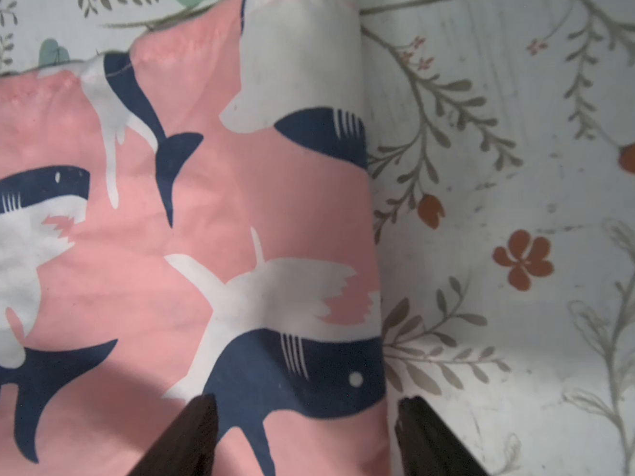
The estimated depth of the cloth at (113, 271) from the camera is 13.7cm.
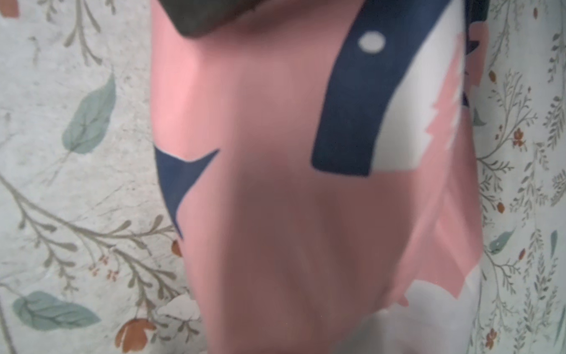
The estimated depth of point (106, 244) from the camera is 10.7cm.
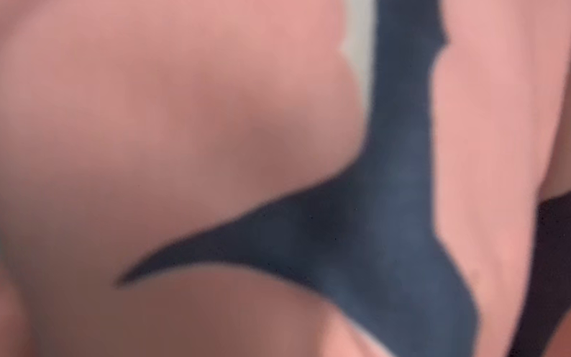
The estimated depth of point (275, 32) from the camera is 5.7cm.
